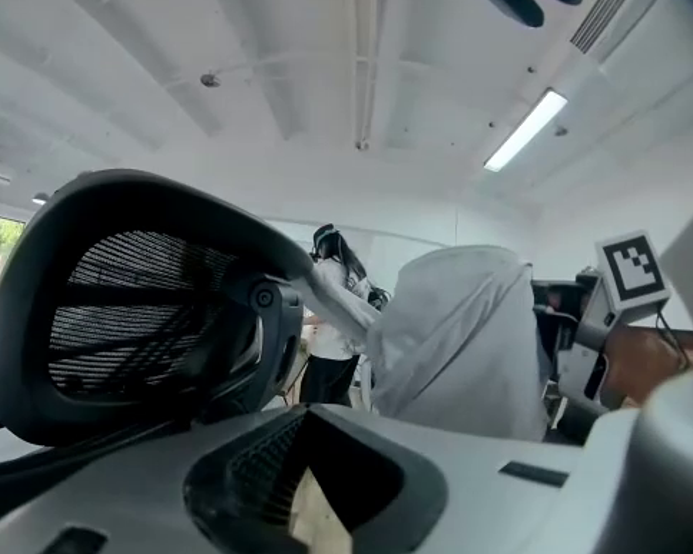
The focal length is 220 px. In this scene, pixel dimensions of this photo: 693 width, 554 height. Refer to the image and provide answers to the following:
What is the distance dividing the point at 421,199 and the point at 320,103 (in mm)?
1855

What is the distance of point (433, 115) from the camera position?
227.9cm

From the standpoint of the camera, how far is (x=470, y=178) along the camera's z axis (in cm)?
292.2

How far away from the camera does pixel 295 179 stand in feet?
9.983

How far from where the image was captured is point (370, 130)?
2.619 m

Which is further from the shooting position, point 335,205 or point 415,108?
point 335,205

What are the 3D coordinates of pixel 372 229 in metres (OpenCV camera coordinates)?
(0.367, -0.645, 2.973)

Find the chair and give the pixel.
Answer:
(135, 307)

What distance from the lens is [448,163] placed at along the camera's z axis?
2938mm

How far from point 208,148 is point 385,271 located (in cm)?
377.5

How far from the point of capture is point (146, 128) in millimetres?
2440

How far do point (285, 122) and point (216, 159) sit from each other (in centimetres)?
140.8

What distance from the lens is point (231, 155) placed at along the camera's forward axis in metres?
3.093

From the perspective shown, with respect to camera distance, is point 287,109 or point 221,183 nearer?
point 287,109

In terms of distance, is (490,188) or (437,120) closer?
(437,120)

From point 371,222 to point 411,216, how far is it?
556mm

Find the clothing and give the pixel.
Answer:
(464,342)

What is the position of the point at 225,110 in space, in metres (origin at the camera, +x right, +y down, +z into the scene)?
(-1.729, -2.642, 2.584)

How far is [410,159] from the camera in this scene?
9.740 feet
